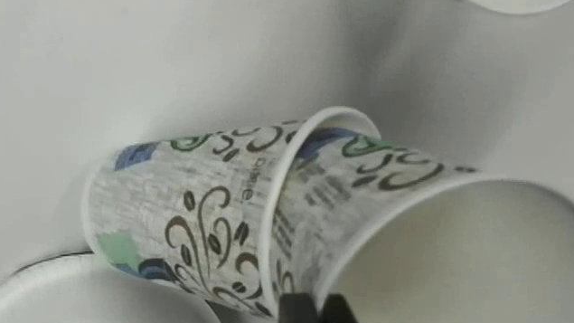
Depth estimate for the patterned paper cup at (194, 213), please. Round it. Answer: Approximately 0.24 m
